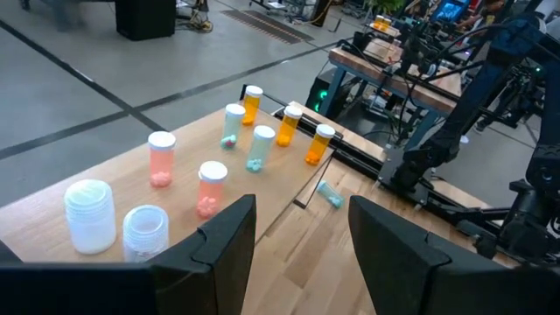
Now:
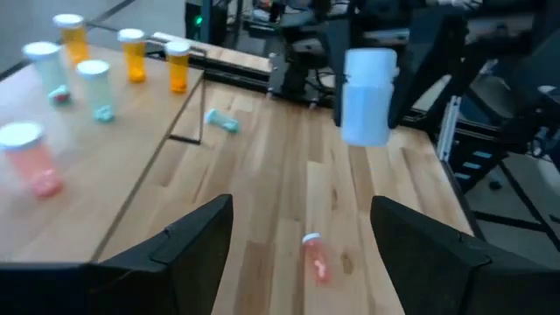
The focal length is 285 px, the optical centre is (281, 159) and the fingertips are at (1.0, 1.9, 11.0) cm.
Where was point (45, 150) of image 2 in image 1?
[221, 186]
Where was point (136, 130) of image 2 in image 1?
[271, 185]
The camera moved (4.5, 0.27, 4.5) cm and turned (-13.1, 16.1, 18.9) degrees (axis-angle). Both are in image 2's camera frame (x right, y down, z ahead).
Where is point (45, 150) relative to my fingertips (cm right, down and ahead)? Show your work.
Same point in image 1: (221, 186)
Lens distortion: small
With the camera's turn undone = (221, 186) rotated by (13.1, -16.1, -18.9) degrees = (134, 155)
Disparity in x = 134 - 45 = 89 px
Pixels from centre = 134 - 281 = -147 px
Depth = (focal length * move right - pixels from centre * move ahead) / disparity = (285 * 4.5 - (-147) * 4.5) / 89 = (1282.5 - (-661.5)) / 89 = 1944 / 89 = 21.8 cm
Right of the camera ≈ -18.4 cm
Down from the camera ≈ -0.7 cm
Offset = (right, down, depth) - fingertips = (-18.4, -0.7, 21.8) - (1.0, 1.9, 11.0) = (-19.4, -2.6, 10.8) cm
Between the fingers? no
